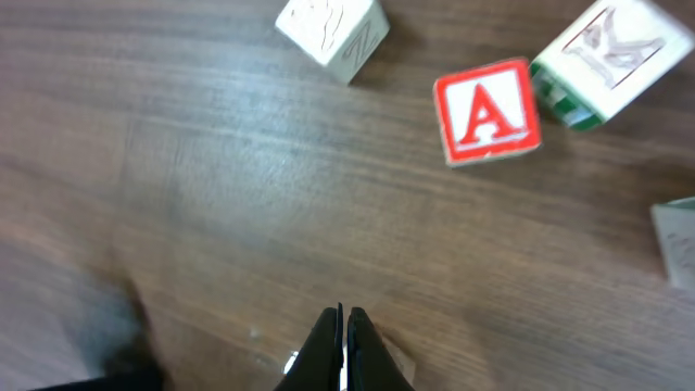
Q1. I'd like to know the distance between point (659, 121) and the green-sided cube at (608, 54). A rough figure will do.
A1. 4cm

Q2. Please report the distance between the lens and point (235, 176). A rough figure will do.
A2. 18cm

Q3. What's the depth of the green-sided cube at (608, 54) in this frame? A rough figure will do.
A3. 11cm

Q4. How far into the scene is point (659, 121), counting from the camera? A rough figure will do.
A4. 13cm

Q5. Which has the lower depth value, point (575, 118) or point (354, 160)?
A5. point (575, 118)

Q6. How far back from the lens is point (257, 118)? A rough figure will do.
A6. 17cm

